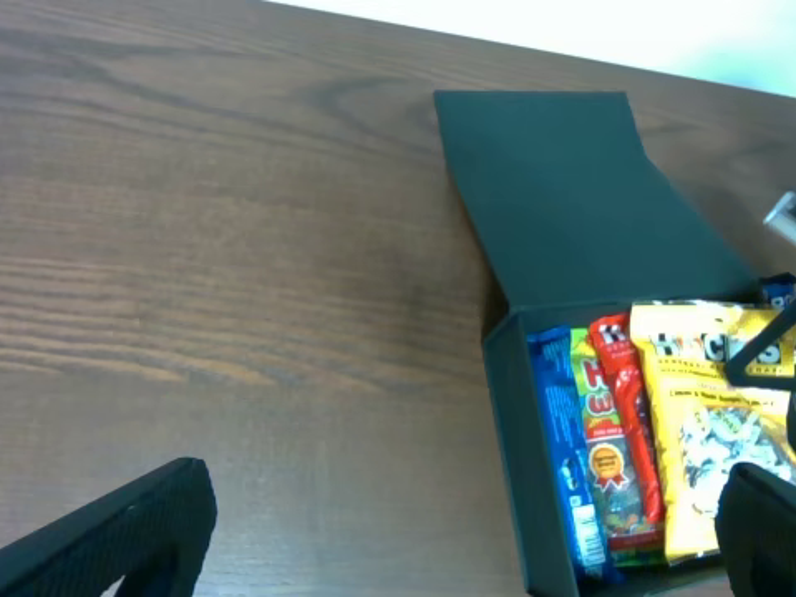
What's the along-axis gap between the gripper tips and the yellow bag located at [717, 422]?

215 mm

right of the claw: the yellow bag located at [717, 422]?

Yep

